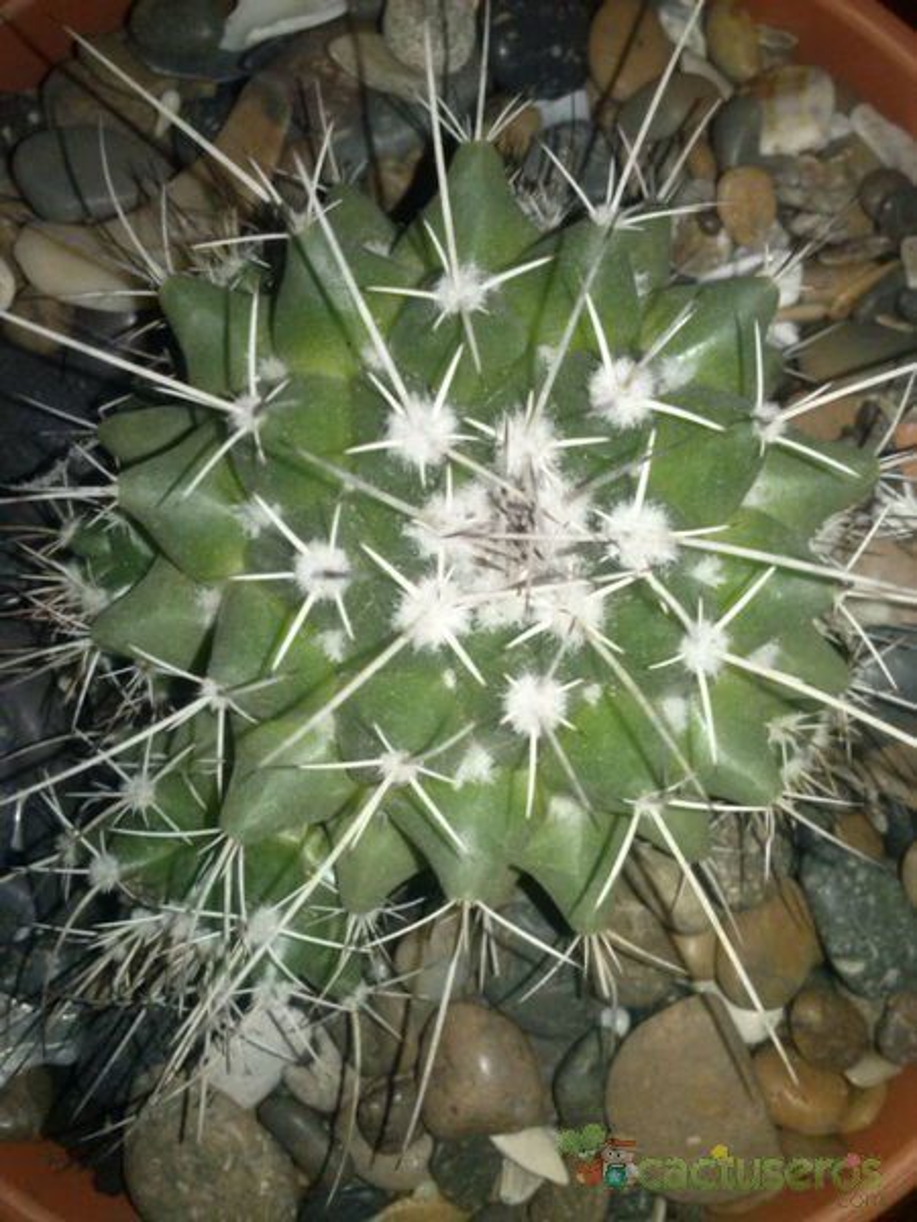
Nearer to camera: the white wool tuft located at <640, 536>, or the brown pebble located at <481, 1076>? The white wool tuft, by the look of it.
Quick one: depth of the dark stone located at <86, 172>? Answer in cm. The camera is 23.9 cm from the dark stone located at <86, 172>.
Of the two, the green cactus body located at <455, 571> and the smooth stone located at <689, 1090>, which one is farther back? That's the smooth stone.
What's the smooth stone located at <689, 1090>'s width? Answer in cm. About 2.1 cm.
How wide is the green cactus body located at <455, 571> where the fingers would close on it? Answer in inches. Best guess: 3.4 in.
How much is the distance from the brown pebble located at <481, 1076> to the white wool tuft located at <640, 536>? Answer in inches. Around 3.7 in.
